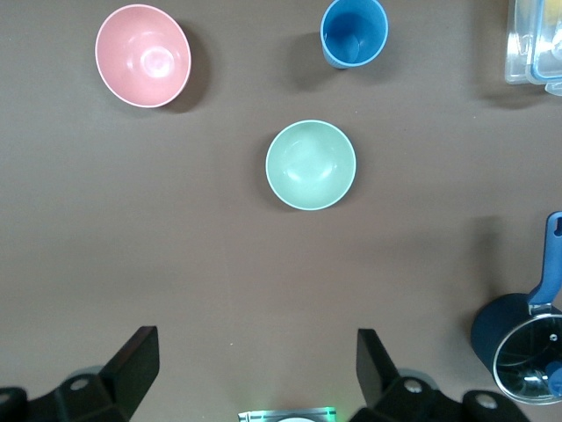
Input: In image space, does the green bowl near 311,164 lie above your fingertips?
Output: yes
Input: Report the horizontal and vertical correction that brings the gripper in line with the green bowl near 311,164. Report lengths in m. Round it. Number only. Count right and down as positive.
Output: 0.06, -0.09
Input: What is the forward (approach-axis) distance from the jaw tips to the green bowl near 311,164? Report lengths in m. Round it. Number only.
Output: 0.41
